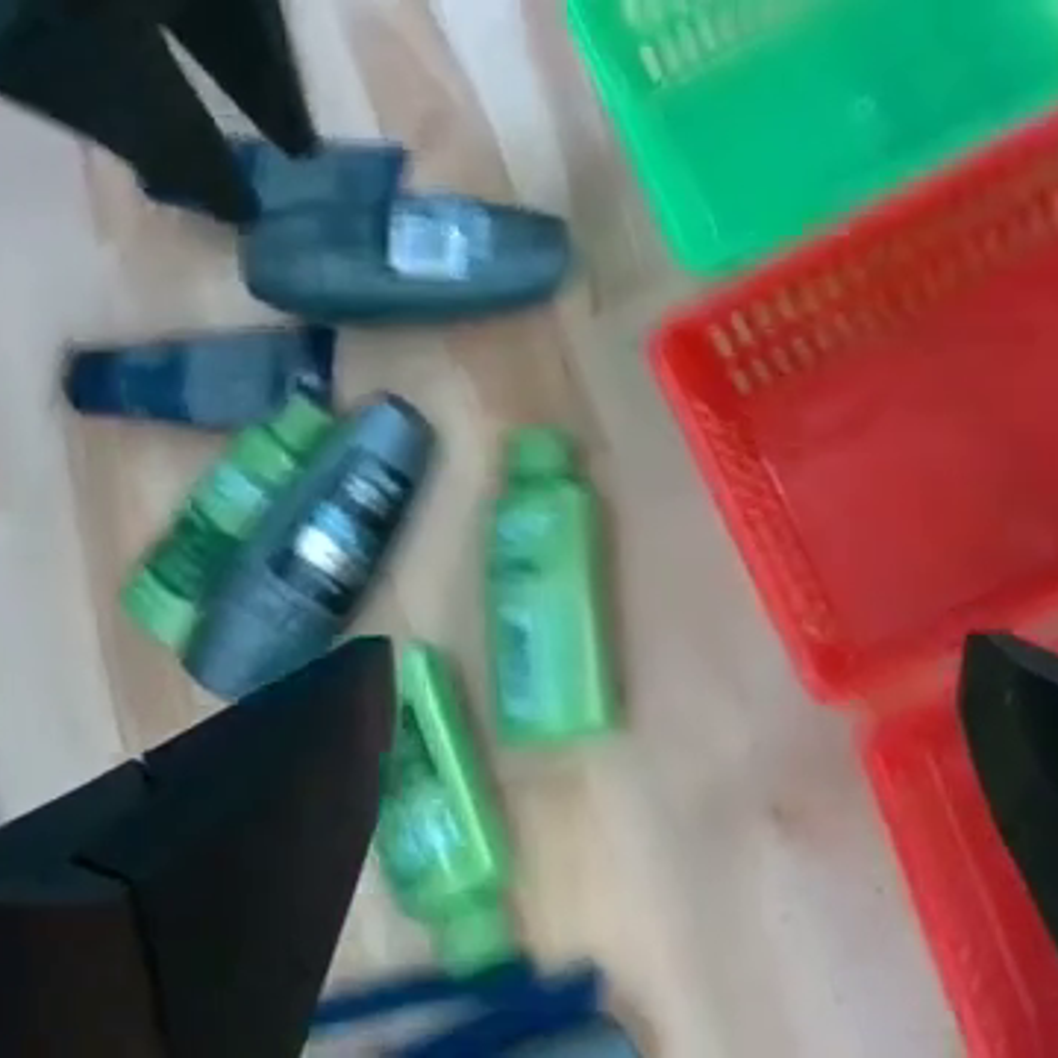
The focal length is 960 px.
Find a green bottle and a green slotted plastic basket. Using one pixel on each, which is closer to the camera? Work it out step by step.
Green bottle: at (551, 662), depth ≈ 28.6 cm
Green slotted plastic basket: at (794, 104), depth ≈ 32.4 cm
Depths: 28.6 < 32.4
Closer: green bottle
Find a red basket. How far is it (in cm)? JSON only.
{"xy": [1035, 377], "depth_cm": 28.5}
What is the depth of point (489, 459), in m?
0.332
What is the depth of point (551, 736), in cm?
28.2
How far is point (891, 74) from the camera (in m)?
0.316
